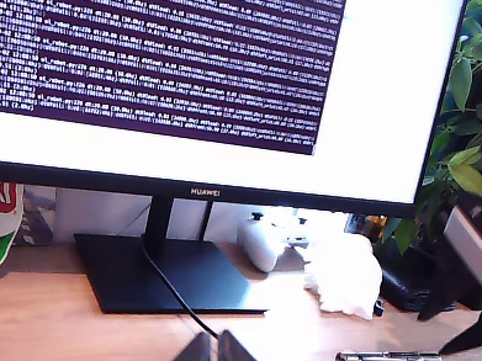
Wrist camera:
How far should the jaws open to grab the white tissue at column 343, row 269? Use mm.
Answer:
Close to 90 mm.
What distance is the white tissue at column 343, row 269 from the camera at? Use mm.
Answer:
Approximately 670 mm.
